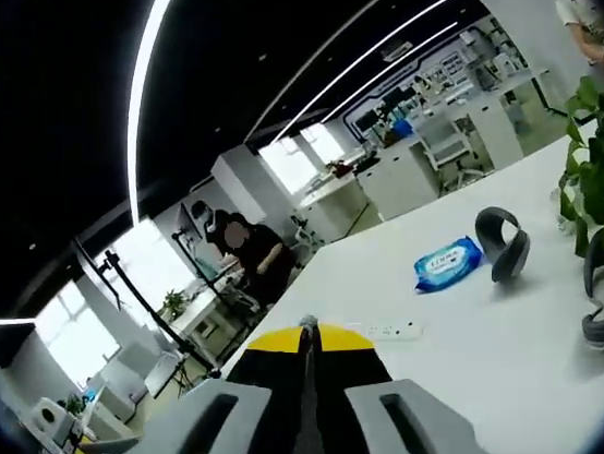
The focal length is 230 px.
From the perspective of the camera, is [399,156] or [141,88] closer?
[141,88]

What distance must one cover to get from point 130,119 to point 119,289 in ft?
11.343

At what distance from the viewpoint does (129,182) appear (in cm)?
238.6

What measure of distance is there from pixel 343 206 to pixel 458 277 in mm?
3433

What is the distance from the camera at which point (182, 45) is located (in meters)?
1.508

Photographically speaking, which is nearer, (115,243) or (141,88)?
(141,88)

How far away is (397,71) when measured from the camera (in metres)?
4.680

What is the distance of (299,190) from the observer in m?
5.536

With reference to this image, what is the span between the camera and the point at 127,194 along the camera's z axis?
10.293ft

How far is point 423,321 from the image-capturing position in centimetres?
41.0

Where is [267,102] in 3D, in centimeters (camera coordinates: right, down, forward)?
(-65.7, -237.0, 388.8)

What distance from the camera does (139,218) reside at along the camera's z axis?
3852mm

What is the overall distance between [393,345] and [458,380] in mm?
183

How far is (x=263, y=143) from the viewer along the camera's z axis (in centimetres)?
542.9

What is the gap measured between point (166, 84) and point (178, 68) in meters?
0.239

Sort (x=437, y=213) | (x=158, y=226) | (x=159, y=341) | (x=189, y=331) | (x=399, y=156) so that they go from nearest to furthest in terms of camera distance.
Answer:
(x=437, y=213) < (x=159, y=341) < (x=189, y=331) < (x=399, y=156) < (x=158, y=226)

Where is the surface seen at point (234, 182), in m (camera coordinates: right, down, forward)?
(-1.393, -0.915, 4.587)

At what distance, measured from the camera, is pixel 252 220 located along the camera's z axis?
486.7 centimetres

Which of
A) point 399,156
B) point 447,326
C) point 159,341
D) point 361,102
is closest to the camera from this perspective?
point 447,326

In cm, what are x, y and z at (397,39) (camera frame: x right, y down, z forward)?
(241.5, -473.5, 401.0)

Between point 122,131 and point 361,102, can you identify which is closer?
point 122,131

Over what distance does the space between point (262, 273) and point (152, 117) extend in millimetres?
2362

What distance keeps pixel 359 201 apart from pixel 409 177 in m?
1.816
